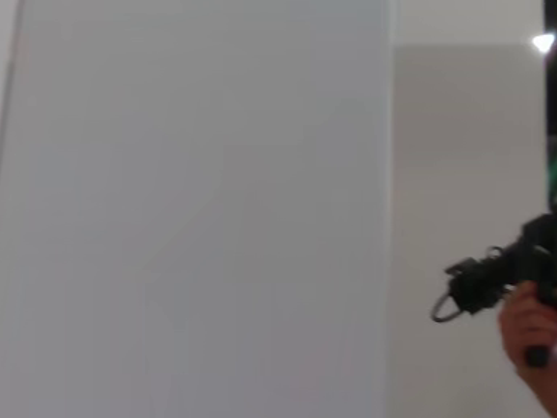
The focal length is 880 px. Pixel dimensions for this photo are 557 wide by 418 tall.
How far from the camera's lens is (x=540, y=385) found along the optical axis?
104.2 cm

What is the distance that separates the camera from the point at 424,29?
2076mm

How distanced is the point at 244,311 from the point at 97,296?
141mm

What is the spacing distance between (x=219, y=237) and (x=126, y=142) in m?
0.137

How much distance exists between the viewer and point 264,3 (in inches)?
37.81

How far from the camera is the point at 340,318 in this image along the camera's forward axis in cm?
85.0

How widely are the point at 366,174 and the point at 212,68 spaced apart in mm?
195

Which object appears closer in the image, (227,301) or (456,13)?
(227,301)

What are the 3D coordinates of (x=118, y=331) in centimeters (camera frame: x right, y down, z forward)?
(-15.3, 11.7, 84.3)

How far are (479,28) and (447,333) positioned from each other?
2.394ft

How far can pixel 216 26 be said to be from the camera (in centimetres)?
94.9

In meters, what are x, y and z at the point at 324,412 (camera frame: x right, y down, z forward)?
(0.043, 0.192, 0.819)

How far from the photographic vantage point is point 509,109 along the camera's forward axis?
6.603ft

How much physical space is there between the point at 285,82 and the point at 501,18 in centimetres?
130.1

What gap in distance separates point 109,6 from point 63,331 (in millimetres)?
346

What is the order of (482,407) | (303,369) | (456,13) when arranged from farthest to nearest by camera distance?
(456,13) → (482,407) → (303,369)

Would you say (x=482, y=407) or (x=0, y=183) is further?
(x=482, y=407)

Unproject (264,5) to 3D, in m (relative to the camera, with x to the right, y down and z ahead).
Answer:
(-0.014, -0.216, 0.960)

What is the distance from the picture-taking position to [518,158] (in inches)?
77.73

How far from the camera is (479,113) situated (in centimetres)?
201.1

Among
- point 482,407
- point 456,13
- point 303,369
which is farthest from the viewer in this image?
point 456,13

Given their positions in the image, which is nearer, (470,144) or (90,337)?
(90,337)

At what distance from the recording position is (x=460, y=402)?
1.789 m
